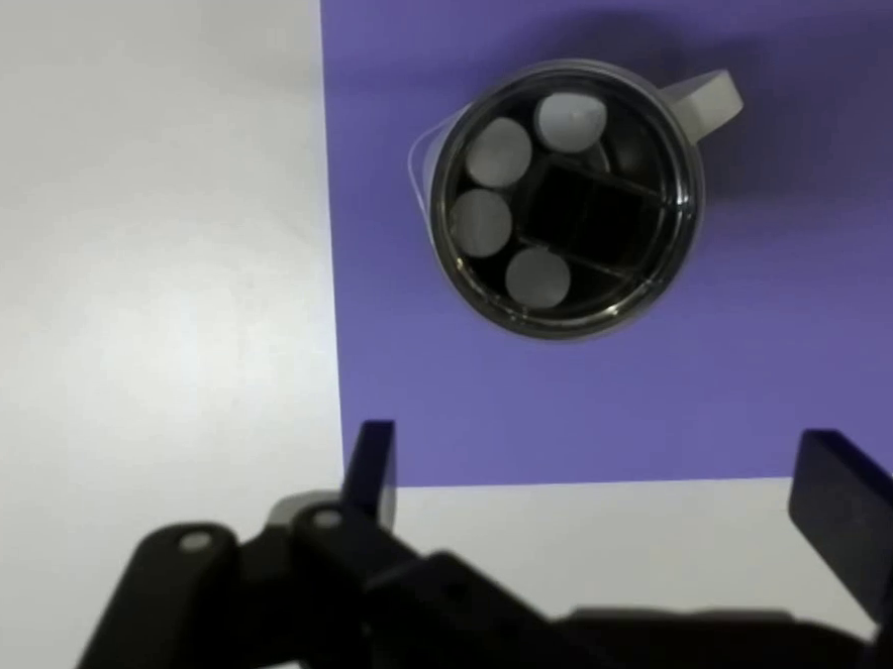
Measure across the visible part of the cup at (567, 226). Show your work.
Real size ~ 8.5 cm
Opposite edges: (558, 338), (581, 59)
Size in the image = sqrt((581 - 558)**2 + (338 - 59)**2) = 280 px
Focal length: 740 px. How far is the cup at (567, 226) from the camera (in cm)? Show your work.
Depth = focal length * real size / size in the image = 740 * 8.5 / 280 = 22.5 cm
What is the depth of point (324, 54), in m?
0.30
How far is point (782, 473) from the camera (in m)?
0.37
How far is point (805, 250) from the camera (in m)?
0.34
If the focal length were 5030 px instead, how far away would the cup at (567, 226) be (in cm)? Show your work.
Depth = focal length * real size / size in the image = 5030 * 8.5 / 280 = 152.7 cm
